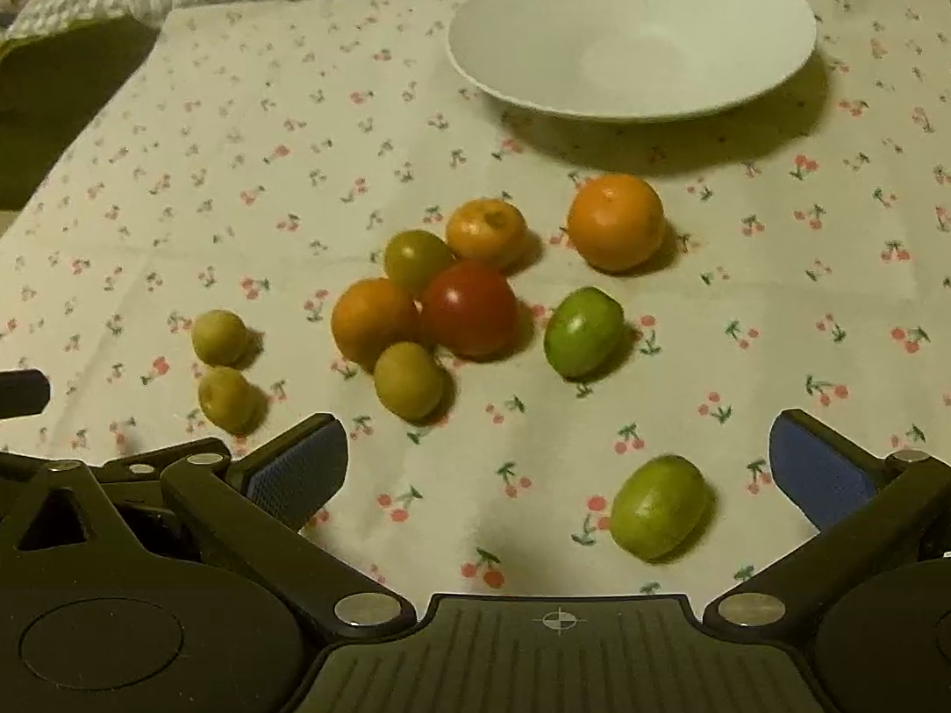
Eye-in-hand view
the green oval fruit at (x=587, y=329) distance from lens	247mm.
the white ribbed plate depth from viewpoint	417mm.
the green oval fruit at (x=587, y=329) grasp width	35mm.
